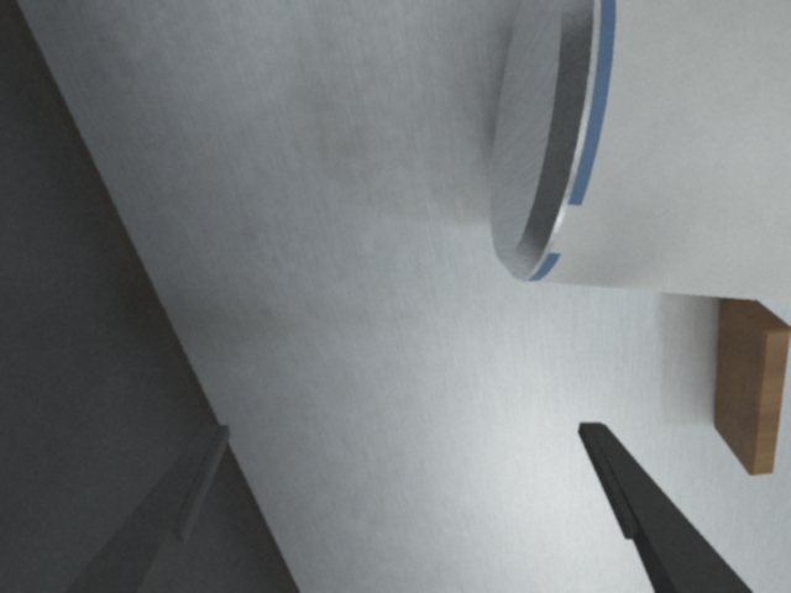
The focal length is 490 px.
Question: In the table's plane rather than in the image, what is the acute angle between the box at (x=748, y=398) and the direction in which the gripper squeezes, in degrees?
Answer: 77°

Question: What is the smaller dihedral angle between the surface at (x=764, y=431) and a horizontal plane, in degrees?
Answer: 1°

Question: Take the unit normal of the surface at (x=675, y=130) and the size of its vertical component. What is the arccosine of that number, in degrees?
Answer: 8°

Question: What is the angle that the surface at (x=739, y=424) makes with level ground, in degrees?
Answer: 90°

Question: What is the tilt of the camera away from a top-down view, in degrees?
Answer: 28°

